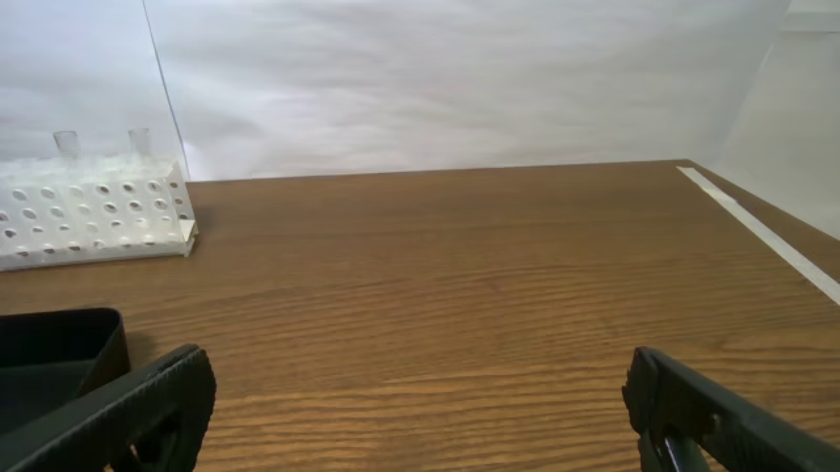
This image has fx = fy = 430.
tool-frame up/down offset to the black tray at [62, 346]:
14.6 centimeters down
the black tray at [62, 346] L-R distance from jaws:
26.8 centimeters left
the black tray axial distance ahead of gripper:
16.3 centimeters
